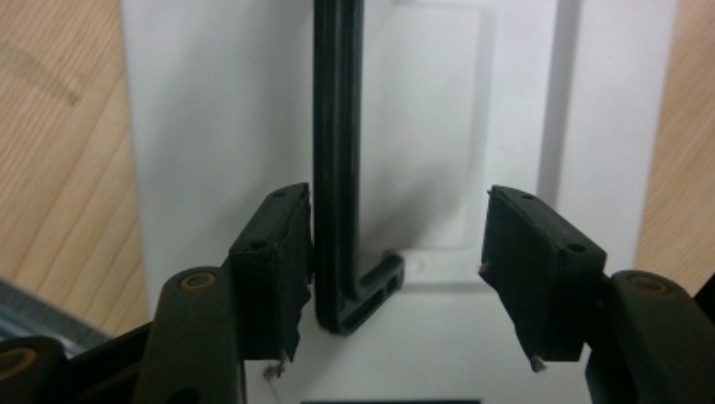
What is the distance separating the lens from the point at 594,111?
13.1cm

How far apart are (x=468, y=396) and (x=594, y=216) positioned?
0.085m

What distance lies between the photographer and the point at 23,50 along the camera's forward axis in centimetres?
14.3

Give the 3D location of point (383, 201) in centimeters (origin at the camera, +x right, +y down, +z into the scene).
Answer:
(1.0, 0.0, 13.8)

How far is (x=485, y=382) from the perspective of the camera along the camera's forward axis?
0.496 feet

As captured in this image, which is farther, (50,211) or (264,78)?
(50,211)

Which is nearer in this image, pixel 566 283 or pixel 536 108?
pixel 566 283

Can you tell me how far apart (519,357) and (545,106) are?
0.319ft

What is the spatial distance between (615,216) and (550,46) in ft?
0.217

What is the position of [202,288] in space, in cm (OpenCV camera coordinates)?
(-2.8, 1.6, 6.9)

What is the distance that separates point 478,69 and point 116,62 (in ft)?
0.439

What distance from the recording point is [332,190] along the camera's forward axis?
7.8 centimetres

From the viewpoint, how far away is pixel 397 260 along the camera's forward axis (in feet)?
0.450

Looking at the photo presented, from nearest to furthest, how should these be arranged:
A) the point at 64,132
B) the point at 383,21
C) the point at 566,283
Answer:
the point at 566,283, the point at 383,21, the point at 64,132

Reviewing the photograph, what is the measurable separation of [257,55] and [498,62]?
8.3cm

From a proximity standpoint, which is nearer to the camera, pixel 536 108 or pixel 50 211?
pixel 536 108

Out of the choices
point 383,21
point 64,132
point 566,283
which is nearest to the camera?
point 566,283

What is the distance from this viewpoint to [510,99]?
13.3cm

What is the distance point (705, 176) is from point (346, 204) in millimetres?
168

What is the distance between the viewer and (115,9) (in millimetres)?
141

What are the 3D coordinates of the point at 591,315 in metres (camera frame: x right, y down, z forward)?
(0.045, 0.022, 0.072)

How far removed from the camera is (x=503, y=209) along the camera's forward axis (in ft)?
0.303

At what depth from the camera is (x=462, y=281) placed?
144mm
